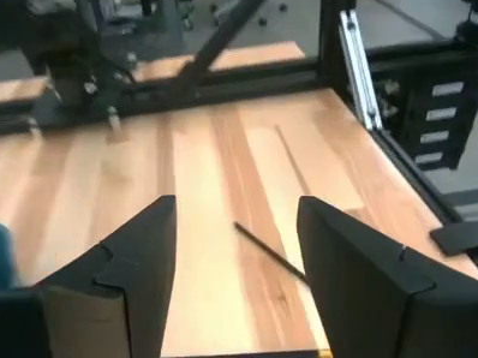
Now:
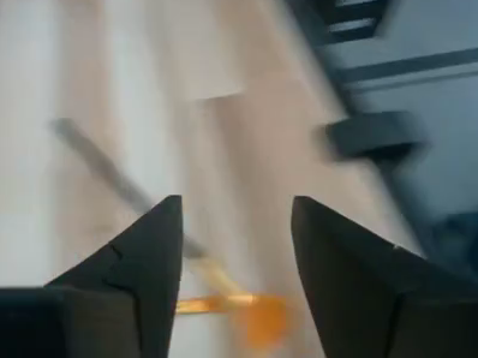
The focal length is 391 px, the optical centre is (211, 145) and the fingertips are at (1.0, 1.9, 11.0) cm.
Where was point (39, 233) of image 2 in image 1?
[236, 299]
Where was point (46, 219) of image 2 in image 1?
[239, 290]
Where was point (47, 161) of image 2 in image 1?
[231, 251]
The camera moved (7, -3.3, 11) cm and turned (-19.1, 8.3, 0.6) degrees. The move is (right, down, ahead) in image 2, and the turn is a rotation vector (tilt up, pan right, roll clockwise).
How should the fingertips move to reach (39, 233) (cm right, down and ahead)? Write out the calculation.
Match in image 1: (236, 299)
Lens distortion: small
Without the rotation = (236, 299) rotated by (19.1, -8.3, -0.6) degrees = (180, 161)
Disparity in x = 180 - 39 = 141 px
Pixels from centre = 180 - 211 = -31 px
Depth = (focal length * move right - pixels from centre * move ahead) / disparity = (391 * 7 - (-31) * 11) / 141 = (2737 - (-341)) / 141 = 3078 / 141 = 21.8 cm
Right of the camera = (x - centre x) * depth / focal length = (39 - 211) * 21.8 / 391 = -9.6 cm
Down from the camera = (y - centre y) * depth / focal length = (233 - 145) * 21.8 / 391 = 4.9 cm
Offset = (right, down, depth) - fingertips = (-9.6, 4.9, 21.8) - (1.0, 1.9, 11.0) = (-10.6, 3.0, 10.8) cm
Between the fingers? no
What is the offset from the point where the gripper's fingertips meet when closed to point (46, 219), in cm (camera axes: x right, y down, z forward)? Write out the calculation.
Match in image 1: (239, 290)
Lens distortion: small
Without the rotation = (239, 290) rotated by (19.1, -8.3, -0.6) degrees = (183, 153)
Disparity in x = 183 - 46 = 137 px
Pixels from centre = 183 - 211 = -28 px
Depth = (focal length * move right - pixels from centre * move ahead) / disparity = (391 * 7 - (-28) * 11) / 137 = (2737 - (-308)) / 137 = 3045 / 137 = 22.2 cm
Right of the camera = (x - centre x) * depth / focal length = (46 - 211) * 22.2 / 391 = -9.4 cm
Down from the camera = (y - centre y) * depth / focal length = (219 - 145) * 22.2 / 391 = 4.2 cm
Offset = (right, down, depth) - fingertips = (-9.4, 4.2, 22.2) - (1.0, 1.9, 11.0) = (-10.4, 2.3, 11.2) cm
Between the fingers? no
